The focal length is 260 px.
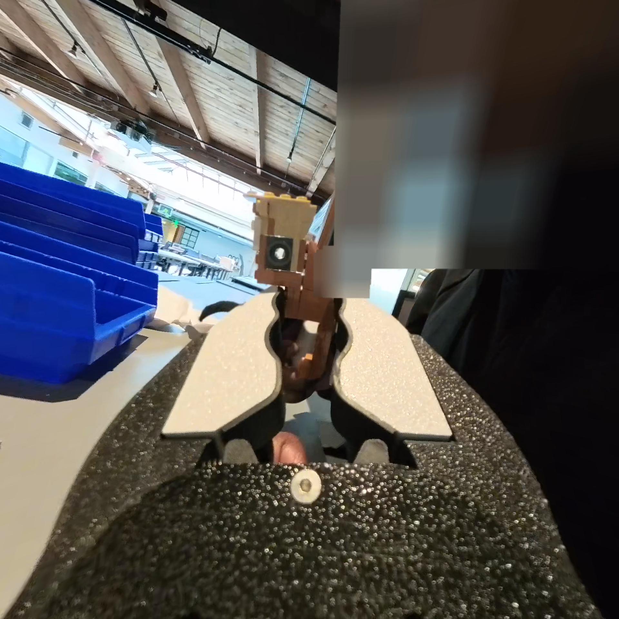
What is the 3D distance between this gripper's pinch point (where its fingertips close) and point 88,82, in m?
7.60

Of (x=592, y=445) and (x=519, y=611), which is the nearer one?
(x=519, y=611)

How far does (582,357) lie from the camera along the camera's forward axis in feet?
0.57

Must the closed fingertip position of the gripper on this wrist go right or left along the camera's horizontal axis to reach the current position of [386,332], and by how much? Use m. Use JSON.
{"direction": "right", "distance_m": 0.029}

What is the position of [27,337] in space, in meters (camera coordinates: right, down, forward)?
(-0.236, 0.023, 0.217)

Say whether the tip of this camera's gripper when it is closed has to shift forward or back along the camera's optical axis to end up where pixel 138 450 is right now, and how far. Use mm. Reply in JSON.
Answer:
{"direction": "back", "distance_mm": 85}

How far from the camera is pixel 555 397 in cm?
17.8

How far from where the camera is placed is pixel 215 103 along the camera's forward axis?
4.30m

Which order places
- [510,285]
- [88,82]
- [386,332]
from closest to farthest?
[386,332], [510,285], [88,82]

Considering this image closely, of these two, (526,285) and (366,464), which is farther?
(526,285)

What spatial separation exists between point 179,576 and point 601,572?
0.673 feet

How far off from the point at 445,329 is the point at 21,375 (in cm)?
40.8

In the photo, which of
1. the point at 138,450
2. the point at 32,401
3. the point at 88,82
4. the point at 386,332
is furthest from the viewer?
the point at 88,82

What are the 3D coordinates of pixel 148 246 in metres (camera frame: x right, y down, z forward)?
(-0.409, -0.160, 0.659)

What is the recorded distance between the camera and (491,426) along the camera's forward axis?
0.06 m

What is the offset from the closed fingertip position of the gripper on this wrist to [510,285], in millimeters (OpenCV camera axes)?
(192, -12, 104)

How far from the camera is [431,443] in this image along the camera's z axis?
60mm

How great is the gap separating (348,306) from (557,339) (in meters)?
0.19

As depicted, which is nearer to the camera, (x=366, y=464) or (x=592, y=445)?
(x=366, y=464)

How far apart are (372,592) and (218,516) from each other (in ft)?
0.09

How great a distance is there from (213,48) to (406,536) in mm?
4639

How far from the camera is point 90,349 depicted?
0.23 metres

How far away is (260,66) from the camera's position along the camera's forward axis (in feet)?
10.19

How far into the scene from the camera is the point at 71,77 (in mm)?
4629

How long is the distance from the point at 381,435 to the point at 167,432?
0.05 meters

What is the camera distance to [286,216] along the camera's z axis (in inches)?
4.91

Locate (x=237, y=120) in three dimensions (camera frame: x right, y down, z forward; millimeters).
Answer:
(-1251, -3304, 4530)
